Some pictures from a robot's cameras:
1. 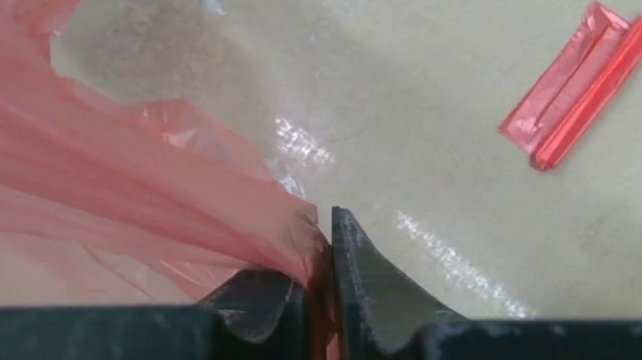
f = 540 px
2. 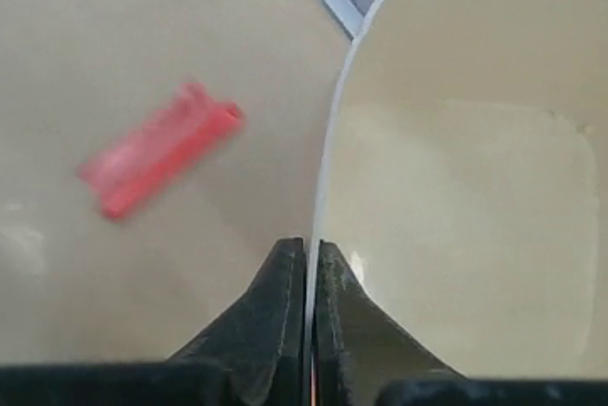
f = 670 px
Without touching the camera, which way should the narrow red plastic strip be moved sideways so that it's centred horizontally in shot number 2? right
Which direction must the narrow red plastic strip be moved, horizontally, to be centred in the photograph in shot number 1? left
